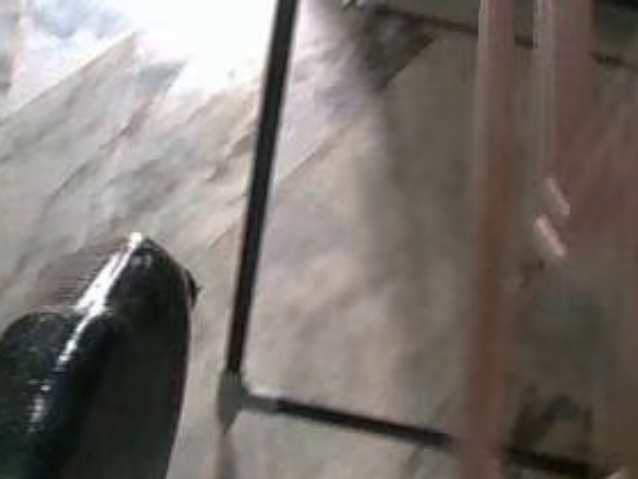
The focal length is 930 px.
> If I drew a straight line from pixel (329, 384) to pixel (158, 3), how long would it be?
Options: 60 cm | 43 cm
60 cm
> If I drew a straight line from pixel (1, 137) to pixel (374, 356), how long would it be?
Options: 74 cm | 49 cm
49 cm
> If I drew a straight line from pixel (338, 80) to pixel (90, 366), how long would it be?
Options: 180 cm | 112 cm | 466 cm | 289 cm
112 cm
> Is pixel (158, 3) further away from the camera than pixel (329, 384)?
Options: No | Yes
Yes
